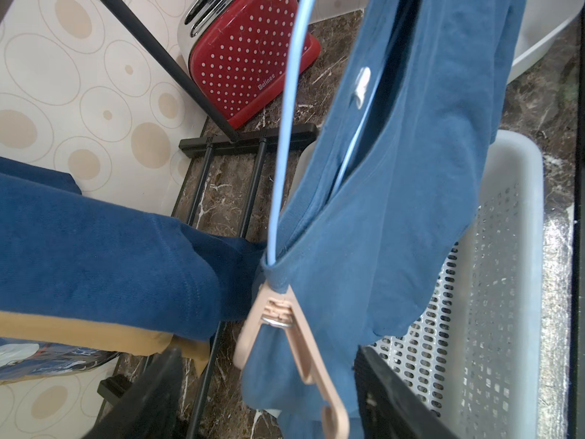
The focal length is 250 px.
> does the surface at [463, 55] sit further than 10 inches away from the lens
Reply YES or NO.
NO
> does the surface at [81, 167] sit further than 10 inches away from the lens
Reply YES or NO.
YES
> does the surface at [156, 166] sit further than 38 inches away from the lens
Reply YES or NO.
NO
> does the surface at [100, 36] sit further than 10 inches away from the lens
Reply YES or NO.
YES
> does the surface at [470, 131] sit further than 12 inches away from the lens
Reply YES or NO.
NO
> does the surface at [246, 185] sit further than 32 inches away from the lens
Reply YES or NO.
NO
